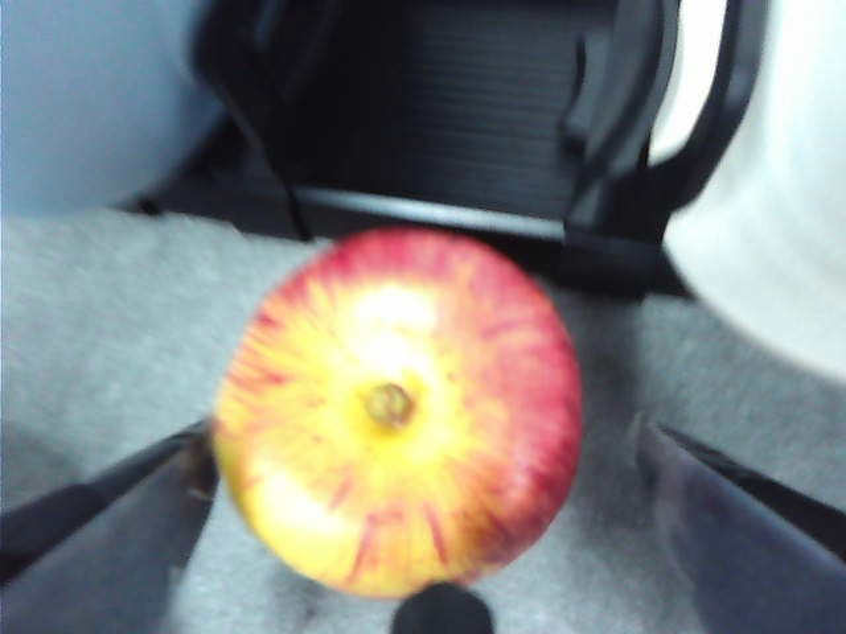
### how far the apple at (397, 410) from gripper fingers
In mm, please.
37 mm

